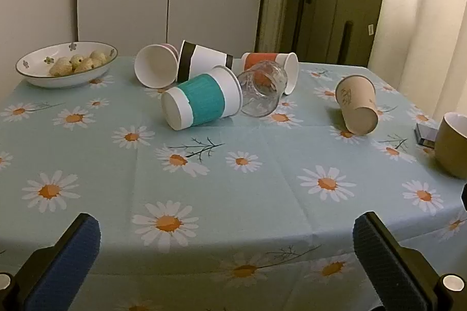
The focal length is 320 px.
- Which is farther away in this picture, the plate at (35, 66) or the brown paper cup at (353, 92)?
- The plate
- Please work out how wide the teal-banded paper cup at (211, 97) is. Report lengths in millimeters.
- 61 millimeters
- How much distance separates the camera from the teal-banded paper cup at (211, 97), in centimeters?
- 40.5 centimeters
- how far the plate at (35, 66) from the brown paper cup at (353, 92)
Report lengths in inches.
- 23.2 inches
